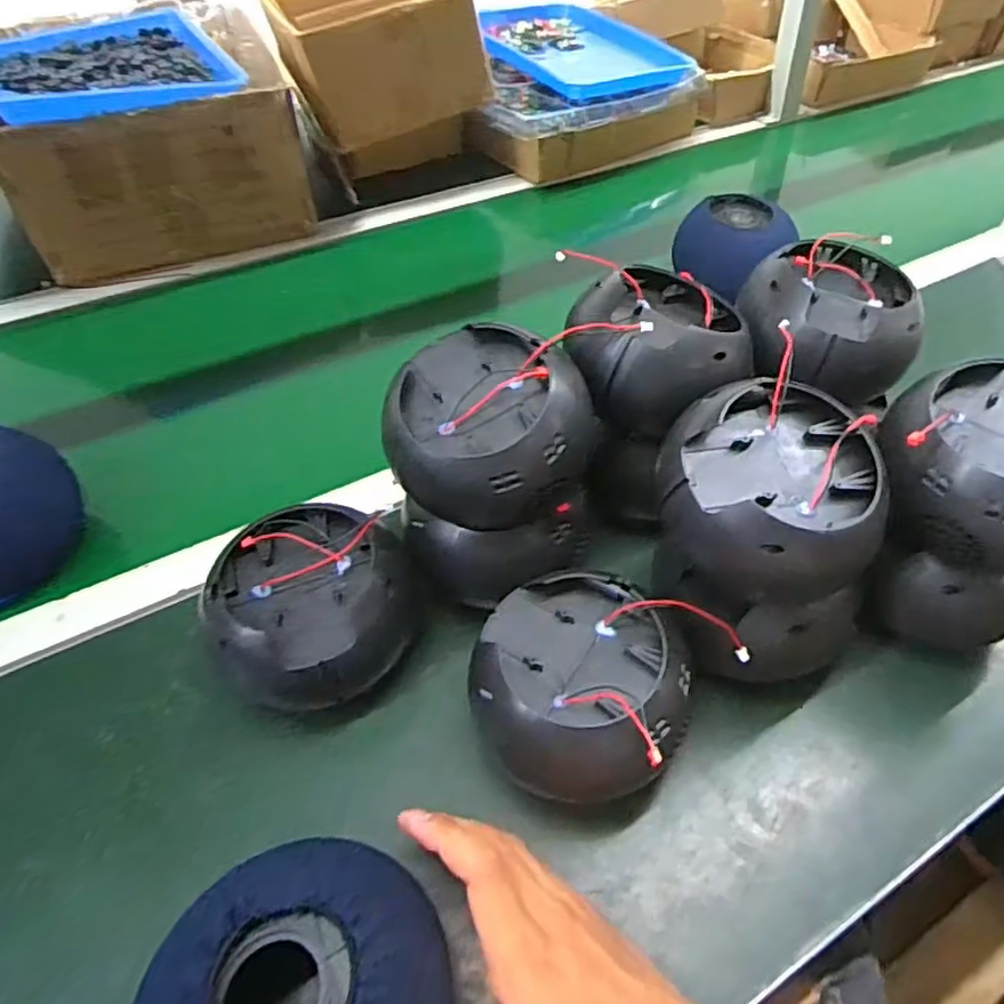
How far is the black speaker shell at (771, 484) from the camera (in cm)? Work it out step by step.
Endpoints: (657, 494), (889, 494)
Real size: about 13.7 cm
Size in the image = 889 - 657 = 232 px
Focal length: about 720 px
Depth = focal length * real size / size in the image = 720 * 13.7 / 232 = 42.5 cm
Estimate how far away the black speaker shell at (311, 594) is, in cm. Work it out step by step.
Endpoints: (198, 607), (422, 607)
Real size: about 14.6 cm
Size in the image = 422 - 198 = 224 px
Depth = focal length * real size / size in the image = 720 * 14.6 / 224 = 46.9 cm
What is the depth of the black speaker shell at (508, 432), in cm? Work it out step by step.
Endpoints: (381, 427), (600, 427)
Real size: about 14.1 cm
Size in the image = 600 - 381 = 219 px
Depth = focal length * real size / size in the image = 720 * 14.1 / 219 = 46.4 cm
